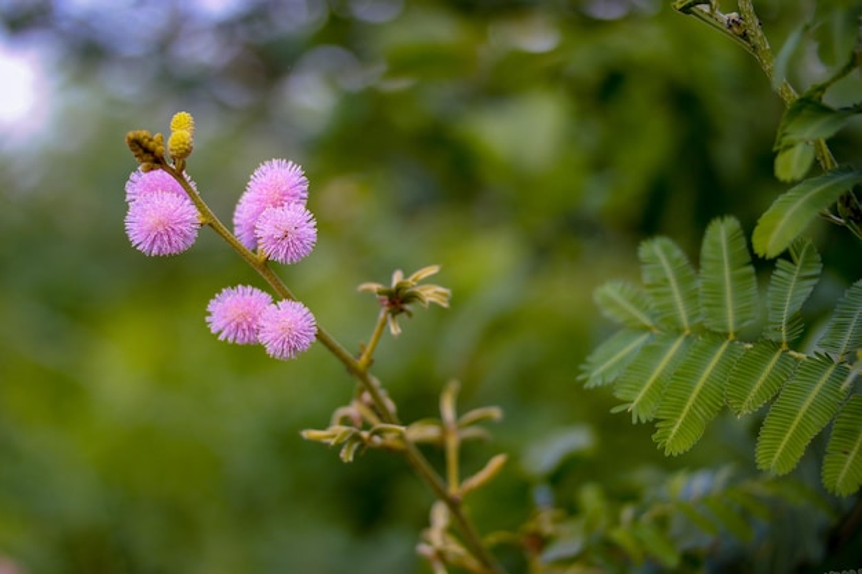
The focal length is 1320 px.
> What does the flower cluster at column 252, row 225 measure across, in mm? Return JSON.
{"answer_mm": 36}
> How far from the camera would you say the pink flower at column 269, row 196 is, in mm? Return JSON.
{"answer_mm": 269}
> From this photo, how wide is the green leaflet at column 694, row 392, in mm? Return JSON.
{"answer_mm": 12}
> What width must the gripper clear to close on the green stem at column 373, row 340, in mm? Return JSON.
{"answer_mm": 2}
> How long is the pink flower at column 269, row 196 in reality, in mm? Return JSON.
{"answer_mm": 19}
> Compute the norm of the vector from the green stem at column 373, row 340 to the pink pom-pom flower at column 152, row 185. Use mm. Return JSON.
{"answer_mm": 57}
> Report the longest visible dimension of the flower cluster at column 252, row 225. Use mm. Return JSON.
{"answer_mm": 55}
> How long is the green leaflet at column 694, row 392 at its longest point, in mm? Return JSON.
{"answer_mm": 27}
